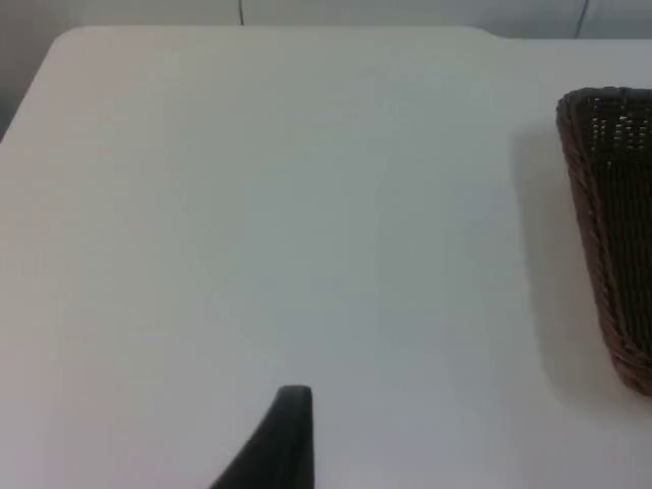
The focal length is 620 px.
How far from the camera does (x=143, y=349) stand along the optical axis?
0.454m

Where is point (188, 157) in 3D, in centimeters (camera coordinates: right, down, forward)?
(-13.3, -9.3, 59.3)

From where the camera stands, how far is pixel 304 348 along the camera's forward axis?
456mm

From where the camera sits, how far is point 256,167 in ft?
1.916

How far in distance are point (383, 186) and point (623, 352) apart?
0.827 ft

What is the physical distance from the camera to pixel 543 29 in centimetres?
75.7

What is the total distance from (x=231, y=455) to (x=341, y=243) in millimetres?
197

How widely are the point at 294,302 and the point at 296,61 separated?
1.092 ft

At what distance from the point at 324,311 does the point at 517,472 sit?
174 mm

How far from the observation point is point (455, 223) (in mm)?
539

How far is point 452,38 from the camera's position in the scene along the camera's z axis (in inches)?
28.90

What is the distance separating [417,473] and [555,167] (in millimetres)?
329

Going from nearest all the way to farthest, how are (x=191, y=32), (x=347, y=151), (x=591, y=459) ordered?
(x=591, y=459) → (x=347, y=151) → (x=191, y=32)

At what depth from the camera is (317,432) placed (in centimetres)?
41.4

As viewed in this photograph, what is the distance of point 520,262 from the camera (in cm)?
51.1

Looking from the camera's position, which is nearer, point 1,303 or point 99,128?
point 1,303

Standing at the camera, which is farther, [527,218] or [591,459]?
[527,218]

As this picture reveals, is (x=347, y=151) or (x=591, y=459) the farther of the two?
(x=347, y=151)

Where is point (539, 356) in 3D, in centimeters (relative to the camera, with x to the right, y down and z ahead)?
(15.1, 7.3, 45.4)

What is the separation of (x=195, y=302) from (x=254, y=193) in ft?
0.415

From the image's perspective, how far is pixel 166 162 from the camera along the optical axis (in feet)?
1.926

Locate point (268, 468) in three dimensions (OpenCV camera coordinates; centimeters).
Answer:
(-1.1, 3.9, 11.5)

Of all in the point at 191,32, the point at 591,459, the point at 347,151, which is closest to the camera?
the point at 591,459
